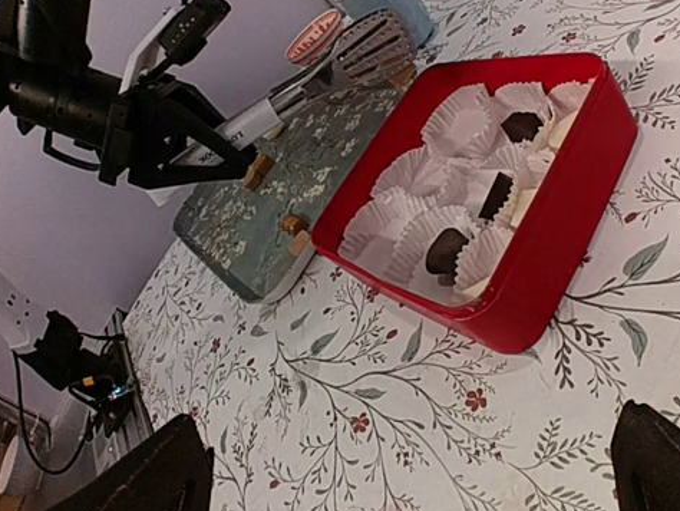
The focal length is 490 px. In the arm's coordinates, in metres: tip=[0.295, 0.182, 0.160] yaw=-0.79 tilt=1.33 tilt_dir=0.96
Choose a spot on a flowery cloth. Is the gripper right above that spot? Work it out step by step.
Flowery cloth: at (356, 422)
Where the gripper would land: (612, 507)
Error right in the picture ≈ -0.155 m
Error up in the picture ≈ 0.086 m
Picture right, in the arm's axes = (cos(yaw), sin(yaw)) = (cos(-0.79), sin(-0.79)) = (0.704, -0.710)
Picture up, in the arm's axes = (-sin(yaw), cos(yaw)) = (0.710, 0.704)
Move = error right × picture right + error up × picture up = -0.155 × (0.704, -0.710) + 0.086 × (0.710, 0.704) = (-0.048, 0.171) m
Goal = tip + move = (0.295, 0.182) + (-0.048, 0.171) = (0.247, 0.353) m
Length of the move = √((-0.048)² + 0.171²) = 0.178 m
Lined up (within 0.02 m)? 0.178 ≥ 0.02, so no
